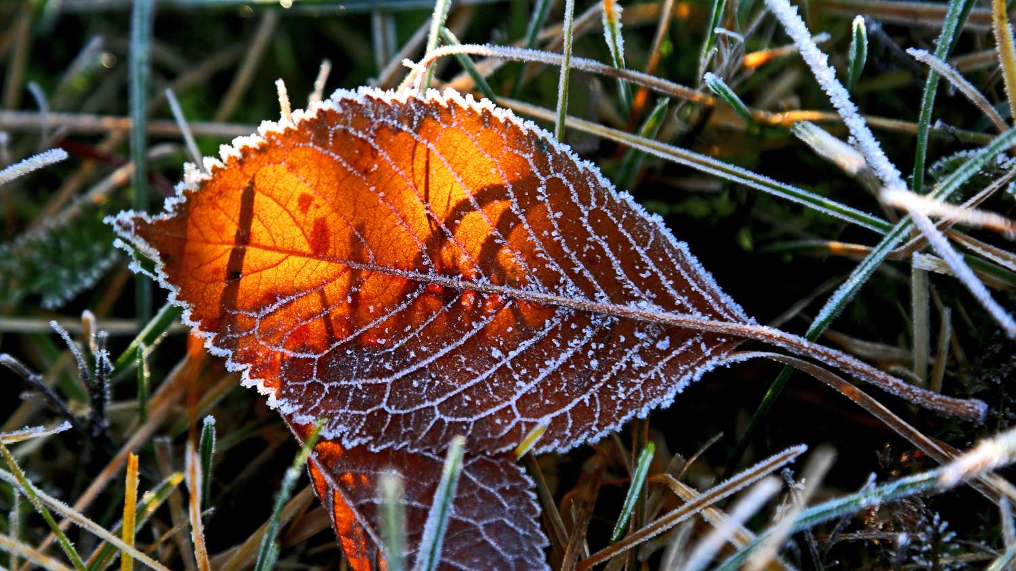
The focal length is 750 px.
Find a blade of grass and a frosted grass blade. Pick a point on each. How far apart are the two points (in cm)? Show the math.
Blade of grass: pixel (714, 168), depth ≈ 8.5 cm
Frosted grass blade: pixel (634, 490), depth ≈ 7.6 cm
Difference across the image ≈ 3.6 cm
Depth difference = 8.5 - 7.6 = 0.9 cm
Straight-line distance = sqrt(difference across the image^2 + depth difference^2) = sqrt(3.6^2 + 0.9^2) = 3.7 cm
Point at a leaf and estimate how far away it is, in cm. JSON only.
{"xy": [430, 277], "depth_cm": 7.6}
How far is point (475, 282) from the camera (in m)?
0.08
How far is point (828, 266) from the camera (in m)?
0.10
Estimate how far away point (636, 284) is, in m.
0.08
